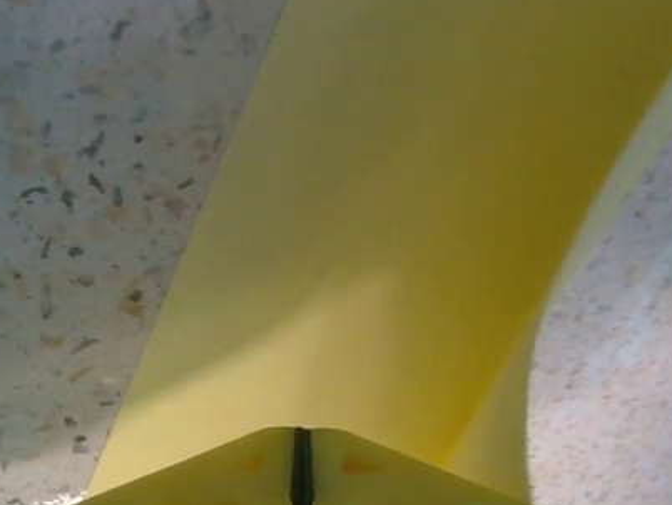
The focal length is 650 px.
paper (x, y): 428,154
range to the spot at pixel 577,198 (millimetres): 151
